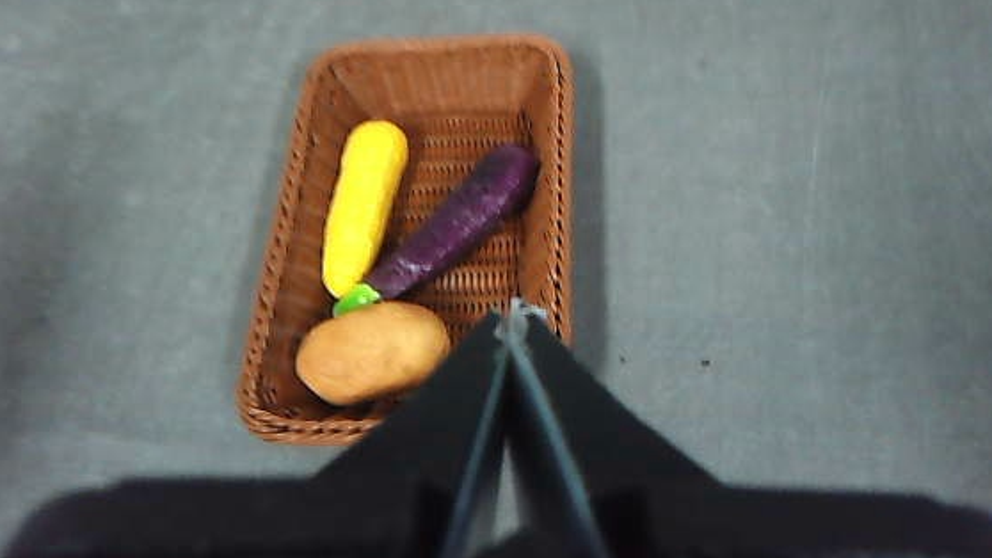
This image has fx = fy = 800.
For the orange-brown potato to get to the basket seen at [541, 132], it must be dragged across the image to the right.
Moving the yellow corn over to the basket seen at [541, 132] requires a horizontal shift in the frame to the right.
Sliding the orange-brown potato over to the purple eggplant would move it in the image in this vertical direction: up.
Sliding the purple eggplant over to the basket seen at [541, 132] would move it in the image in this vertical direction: up.
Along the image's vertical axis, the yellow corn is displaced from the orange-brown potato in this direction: up.
